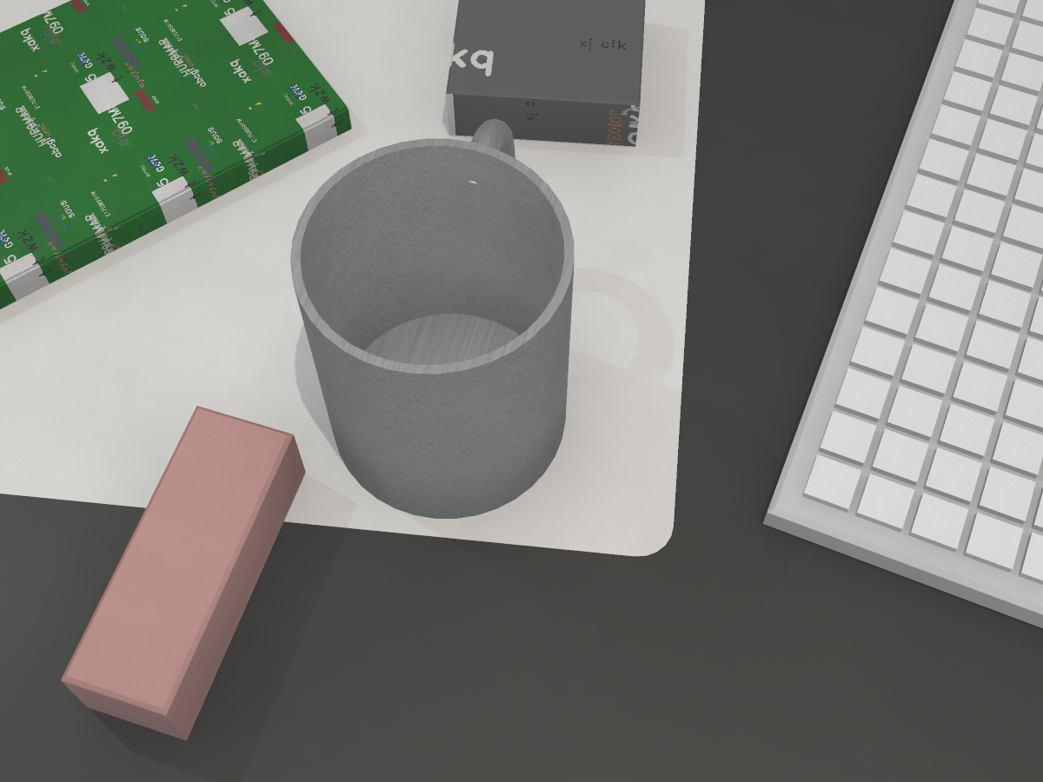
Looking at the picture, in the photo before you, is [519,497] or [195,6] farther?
[195,6]

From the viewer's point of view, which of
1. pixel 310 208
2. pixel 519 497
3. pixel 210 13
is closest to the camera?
pixel 310 208

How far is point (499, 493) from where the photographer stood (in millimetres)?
488

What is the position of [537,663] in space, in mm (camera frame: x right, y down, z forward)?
(5, 92, 472)

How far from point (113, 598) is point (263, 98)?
225 millimetres

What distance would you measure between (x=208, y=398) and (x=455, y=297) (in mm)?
99

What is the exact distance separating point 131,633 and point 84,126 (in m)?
0.228

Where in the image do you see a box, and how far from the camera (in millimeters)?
(548, 69), 561 millimeters

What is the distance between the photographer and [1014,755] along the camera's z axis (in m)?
0.456

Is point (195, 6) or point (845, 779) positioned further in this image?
point (195, 6)

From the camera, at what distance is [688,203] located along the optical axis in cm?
56.3

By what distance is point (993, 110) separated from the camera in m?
0.564

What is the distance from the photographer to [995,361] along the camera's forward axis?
20.00 inches

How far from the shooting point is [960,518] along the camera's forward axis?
1.570 feet

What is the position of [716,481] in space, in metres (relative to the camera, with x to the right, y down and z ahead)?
(0.070, 0.033, 0.504)

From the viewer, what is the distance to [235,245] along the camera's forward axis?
0.554 m

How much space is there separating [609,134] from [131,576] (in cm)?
26.0

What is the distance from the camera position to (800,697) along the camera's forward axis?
0.466 metres
